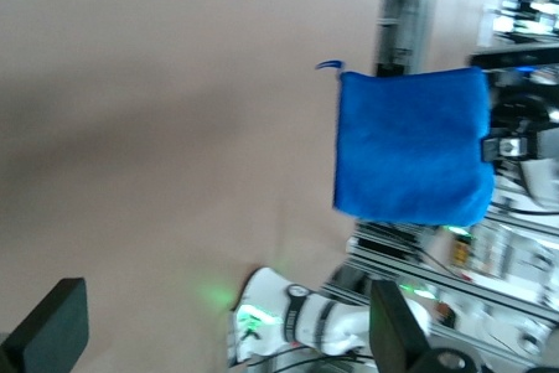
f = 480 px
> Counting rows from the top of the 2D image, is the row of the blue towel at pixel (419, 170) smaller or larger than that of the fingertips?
The row number is smaller for the blue towel at pixel (419, 170).
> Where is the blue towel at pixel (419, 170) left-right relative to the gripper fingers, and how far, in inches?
5.5 in right, roughly.
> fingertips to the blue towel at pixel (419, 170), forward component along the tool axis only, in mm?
Around 229 mm to go.
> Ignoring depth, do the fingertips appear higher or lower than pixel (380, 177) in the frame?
In the frame, the fingertips appear lower than pixel (380, 177).
